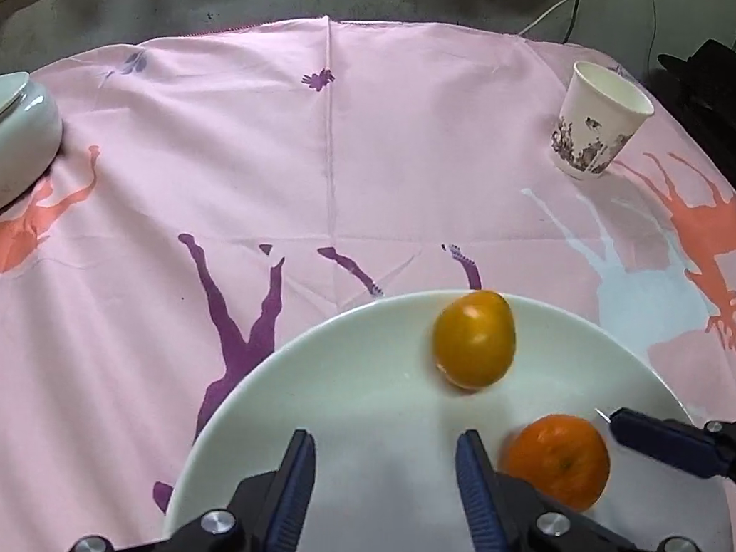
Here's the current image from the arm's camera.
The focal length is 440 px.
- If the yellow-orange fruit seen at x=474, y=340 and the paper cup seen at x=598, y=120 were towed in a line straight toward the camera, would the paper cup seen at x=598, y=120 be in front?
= no
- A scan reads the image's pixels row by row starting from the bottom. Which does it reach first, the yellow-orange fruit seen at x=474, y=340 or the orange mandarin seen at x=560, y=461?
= the orange mandarin
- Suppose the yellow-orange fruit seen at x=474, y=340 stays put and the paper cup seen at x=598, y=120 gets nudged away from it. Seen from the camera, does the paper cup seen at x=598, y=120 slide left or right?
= right
